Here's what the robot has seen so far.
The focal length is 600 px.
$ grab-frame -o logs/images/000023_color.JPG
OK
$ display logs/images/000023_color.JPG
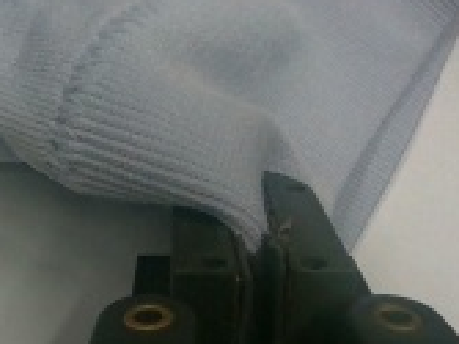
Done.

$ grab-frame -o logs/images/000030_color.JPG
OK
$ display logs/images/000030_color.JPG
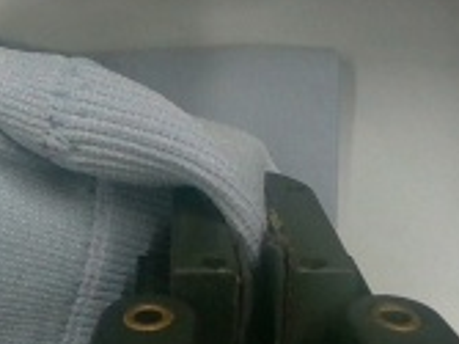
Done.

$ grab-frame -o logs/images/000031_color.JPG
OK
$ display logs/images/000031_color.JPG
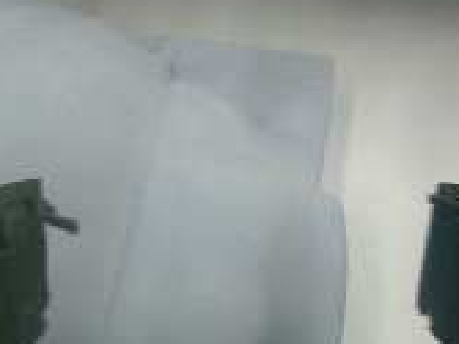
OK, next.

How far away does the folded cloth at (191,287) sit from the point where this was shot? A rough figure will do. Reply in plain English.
Depth: 17 centimeters.
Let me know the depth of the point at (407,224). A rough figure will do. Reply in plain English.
About 22 centimeters.
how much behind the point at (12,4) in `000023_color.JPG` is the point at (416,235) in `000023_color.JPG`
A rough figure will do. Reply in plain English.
About 3 centimeters further away.
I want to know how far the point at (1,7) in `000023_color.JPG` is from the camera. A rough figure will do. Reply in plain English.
The point at (1,7) in `000023_color.JPG` sits about 11 centimeters away.
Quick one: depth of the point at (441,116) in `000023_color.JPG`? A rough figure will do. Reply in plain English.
16 centimeters, roughly.
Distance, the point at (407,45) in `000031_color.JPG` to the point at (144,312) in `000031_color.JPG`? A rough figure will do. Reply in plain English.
I get 16 centimeters.
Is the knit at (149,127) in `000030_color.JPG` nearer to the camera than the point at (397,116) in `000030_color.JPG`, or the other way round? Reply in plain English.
Going with the knit at (149,127) in `000030_color.JPG`.
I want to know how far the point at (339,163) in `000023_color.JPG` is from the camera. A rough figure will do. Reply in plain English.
14 centimeters from the camera.
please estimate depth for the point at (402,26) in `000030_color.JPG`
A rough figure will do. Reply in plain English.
18 centimeters.
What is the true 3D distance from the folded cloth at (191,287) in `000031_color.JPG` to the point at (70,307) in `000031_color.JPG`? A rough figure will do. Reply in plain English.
About 4 centimeters apart.
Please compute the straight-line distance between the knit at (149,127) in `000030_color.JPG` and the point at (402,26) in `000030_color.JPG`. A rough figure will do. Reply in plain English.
They're about 11 centimeters apart.
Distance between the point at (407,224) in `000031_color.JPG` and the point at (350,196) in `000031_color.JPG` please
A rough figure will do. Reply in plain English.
Around 2 centimeters.
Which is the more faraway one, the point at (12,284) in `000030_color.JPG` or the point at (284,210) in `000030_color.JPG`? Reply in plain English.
My answer is the point at (12,284) in `000030_color.JPG`.
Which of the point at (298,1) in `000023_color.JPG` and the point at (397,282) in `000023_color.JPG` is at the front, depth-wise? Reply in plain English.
The point at (397,282) in `000023_color.JPG` is in front.
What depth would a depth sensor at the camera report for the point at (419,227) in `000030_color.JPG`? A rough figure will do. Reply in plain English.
About 16 centimeters from the camera.
